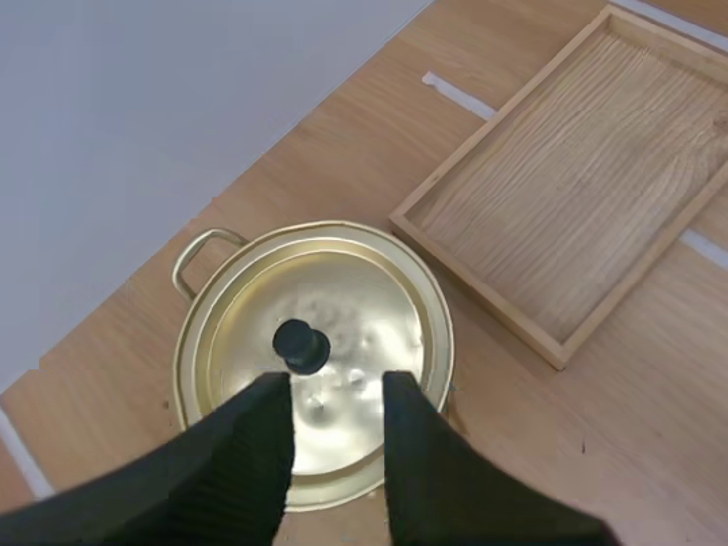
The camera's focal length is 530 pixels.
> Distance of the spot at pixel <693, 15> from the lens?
415 mm.
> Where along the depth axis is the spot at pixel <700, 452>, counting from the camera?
299 mm.
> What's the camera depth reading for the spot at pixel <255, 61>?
404 mm.
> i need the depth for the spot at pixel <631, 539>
292 mm.
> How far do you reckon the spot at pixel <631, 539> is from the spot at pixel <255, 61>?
410 mm.
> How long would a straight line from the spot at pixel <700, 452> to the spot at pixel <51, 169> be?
441 mm.
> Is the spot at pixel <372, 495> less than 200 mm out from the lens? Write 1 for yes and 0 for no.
0
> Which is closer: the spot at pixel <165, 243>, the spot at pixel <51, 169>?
The spot at pixel <51, 169>.
